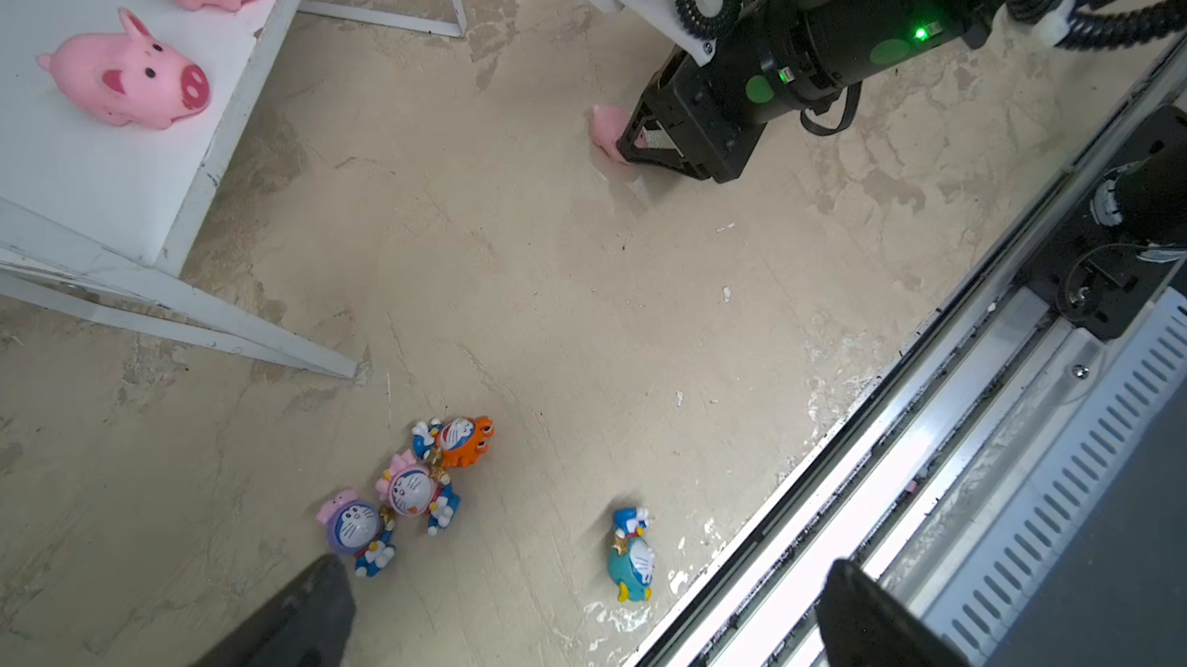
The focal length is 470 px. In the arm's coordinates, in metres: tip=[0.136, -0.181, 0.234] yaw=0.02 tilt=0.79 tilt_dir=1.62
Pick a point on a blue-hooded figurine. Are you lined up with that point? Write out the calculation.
Blue-hooded figurine: at (632, 557)
Where the gripper would land if lowered straight down: (595, 520)
Offset right in the image ≈ 0.022 m
Offset up in the image ≈ -0.018 m
Image right, in the arm's axes = (cos(yaw), sin(yaw)) = (cos(0.02), sin(0.02)) = (1.000, 0.020)
Image up, in the arm's axes = (-sin(yaw), cos(yaw)) = (-0.020, 1.000)
Move = offset right × image right + offset up × image up = 0.022 × (1.000, 0.020) + (-0.018) × (-0.020, 1.000) = (0.022, -0.018) m
Target = tip + move = (0.136, -0.181) + (0.022, -0.018) = (0.158, -0.199) m
Distance to move = √(0.022² + (-0.018)²) = 0.028 m
Lined up (within 0.02 m)? 0.028 ≥ 0.02, so no
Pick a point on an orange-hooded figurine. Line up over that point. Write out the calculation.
Orange-hooded figurine: at (464, 439)
Where the gripper would land if lowered straight down: (595, 520)
Offset right in the image ≈ -0.081 m
Offset up in the image ≈ 0.047 m
Image right, in the arm's axes = (cos(yaw), sin(yaw)) = (cos(0.02), sin(0.02)) = (1.000, 0.020)
Image up, in the arm's axes = (-sin(yaw), cos(yaw)) = (-0.020, 1.000)
Move = offset right × image right + offset up × image up = -0.081 × (1.000, 0.020) + 0.047 × (-0.020, 1.000) = (-0.082, 0.045) m
Target = tip + move = (0.136, -0.181) + (-0.082, 0.045) = (0.054, -0.136) m
Distance to move = √((-0.082)² + 0.045²) = 0.094 m
Lined up before moving (within 0.02 m)? 0.094 ≥ 0.02, so no
